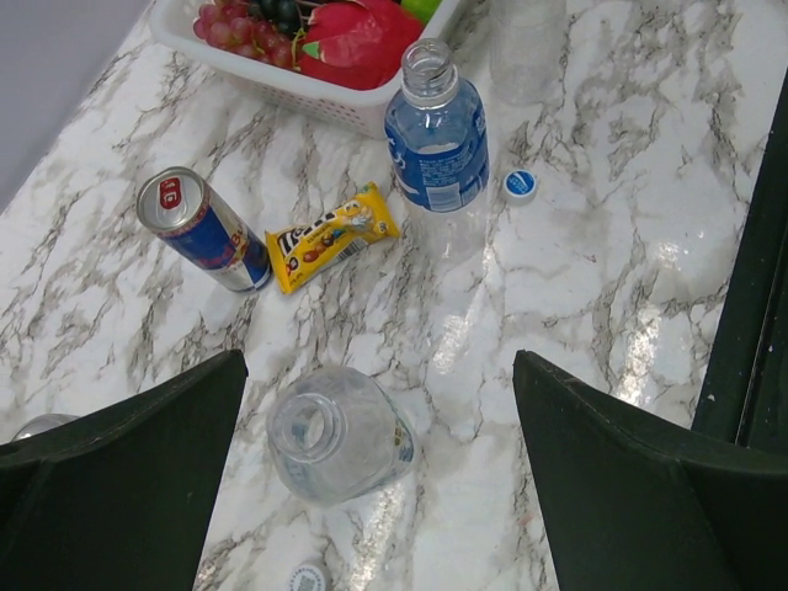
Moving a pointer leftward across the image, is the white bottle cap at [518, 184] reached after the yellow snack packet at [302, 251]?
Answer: no
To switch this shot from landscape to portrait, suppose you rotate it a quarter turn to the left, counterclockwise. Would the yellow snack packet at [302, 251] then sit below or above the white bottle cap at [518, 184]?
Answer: below
